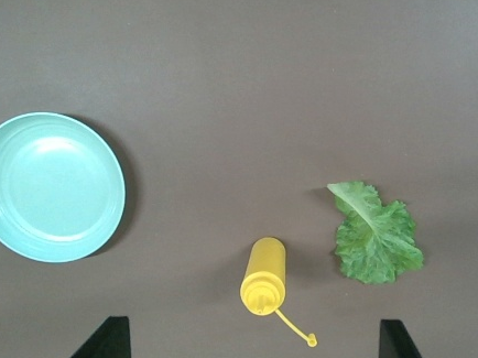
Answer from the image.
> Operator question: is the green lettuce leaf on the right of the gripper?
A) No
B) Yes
B
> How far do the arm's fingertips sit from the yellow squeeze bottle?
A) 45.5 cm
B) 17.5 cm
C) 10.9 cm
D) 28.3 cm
D
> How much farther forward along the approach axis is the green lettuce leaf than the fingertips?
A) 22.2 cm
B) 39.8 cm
B
